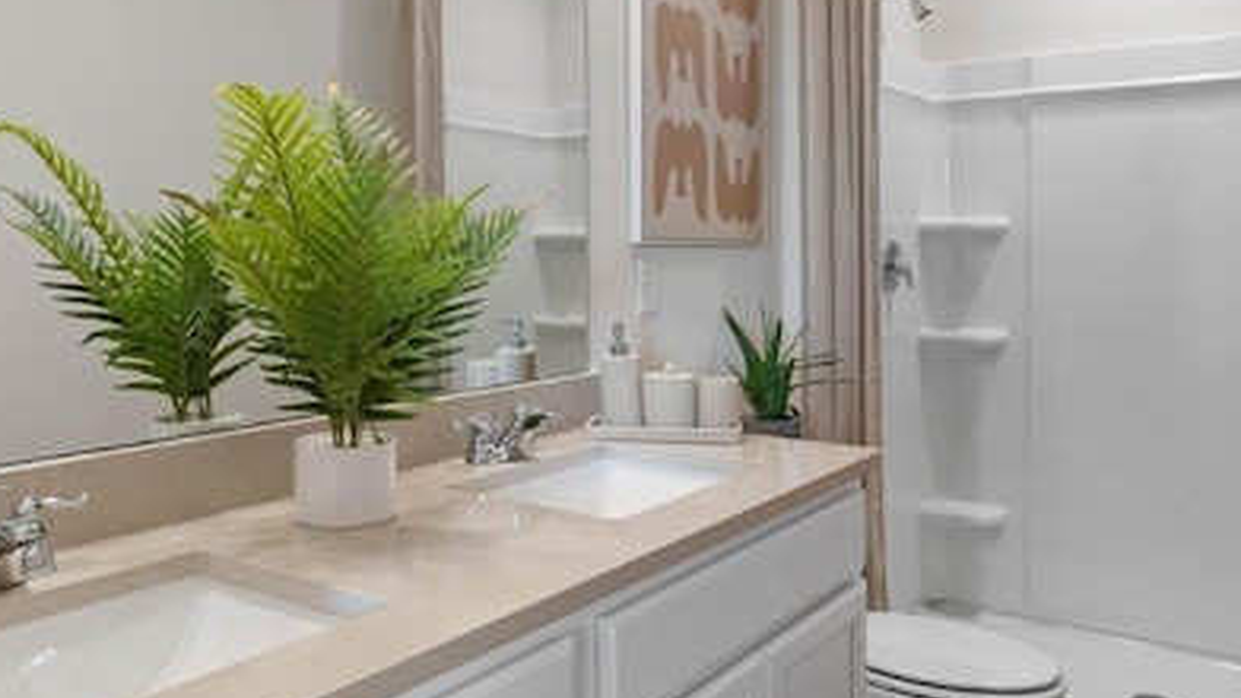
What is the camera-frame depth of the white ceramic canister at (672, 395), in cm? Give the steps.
Edge pixels: (669, 369), (669, 428)
True size across the view ≈ 10.8 cm
Apparent size = 428 - 369 = 59 px
Focal length ≈ 1050 px
Distance = focal length · true size / apparent size = 1050 · 10.8 / 59 = 192.2 cm
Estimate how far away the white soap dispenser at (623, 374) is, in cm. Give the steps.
Edge pixels: (618, 321), (621, 426)
True size across the view ≈ 19.9 cm
Apparent size = √((621 - 618)² + (426 - 321)²) = 105 px
Distance = focal length · true size / apparent size = 1050 · 19.9 / 105 = 199.0 cm
